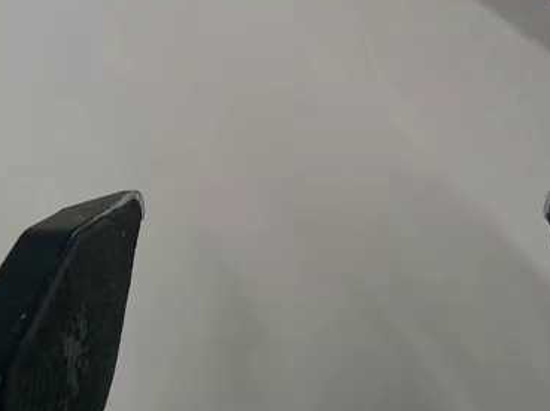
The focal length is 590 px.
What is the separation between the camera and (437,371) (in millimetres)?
132

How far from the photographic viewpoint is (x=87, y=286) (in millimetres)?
77

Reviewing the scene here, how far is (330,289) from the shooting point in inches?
5.68

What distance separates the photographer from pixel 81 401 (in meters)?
0.08

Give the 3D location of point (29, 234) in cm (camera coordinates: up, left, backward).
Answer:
(-0.4, 3.1, -7.5)

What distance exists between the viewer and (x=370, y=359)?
0.14 meters

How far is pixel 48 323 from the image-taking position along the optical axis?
6.6cm

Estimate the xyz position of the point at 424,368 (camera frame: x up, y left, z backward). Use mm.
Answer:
(-36, -33, -133)

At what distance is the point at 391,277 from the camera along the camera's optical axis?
144mm

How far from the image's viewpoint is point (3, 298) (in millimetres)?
65

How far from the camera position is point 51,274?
68 mm
